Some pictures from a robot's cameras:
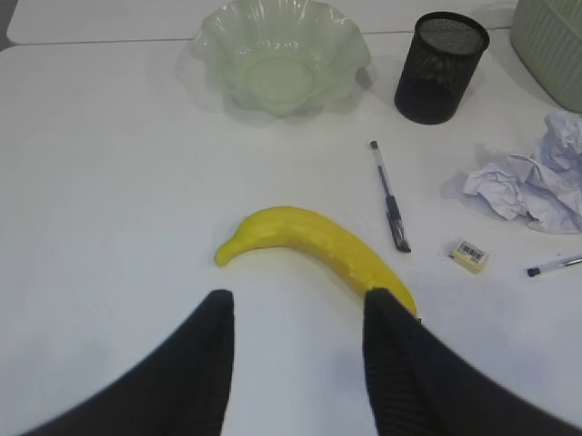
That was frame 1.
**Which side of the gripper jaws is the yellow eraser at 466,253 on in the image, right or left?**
right

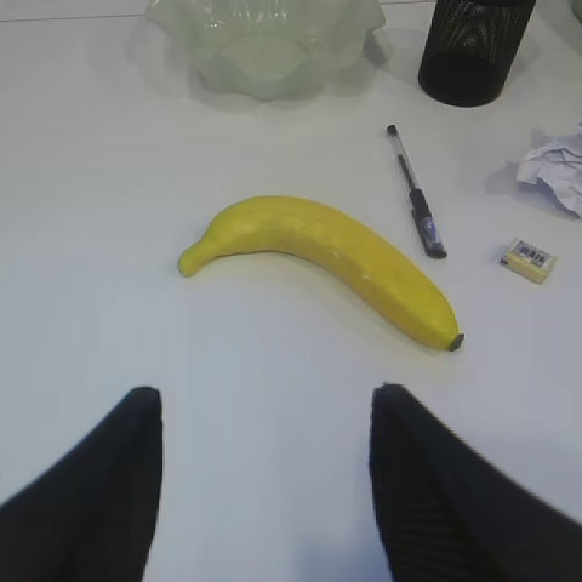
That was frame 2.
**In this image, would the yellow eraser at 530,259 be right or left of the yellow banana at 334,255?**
right

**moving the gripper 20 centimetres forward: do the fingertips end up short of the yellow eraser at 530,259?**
yes

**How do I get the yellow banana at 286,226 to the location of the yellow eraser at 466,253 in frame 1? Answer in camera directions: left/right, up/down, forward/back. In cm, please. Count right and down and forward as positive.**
(17.8, 2.8, 1.9)

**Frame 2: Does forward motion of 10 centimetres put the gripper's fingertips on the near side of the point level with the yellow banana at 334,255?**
yes

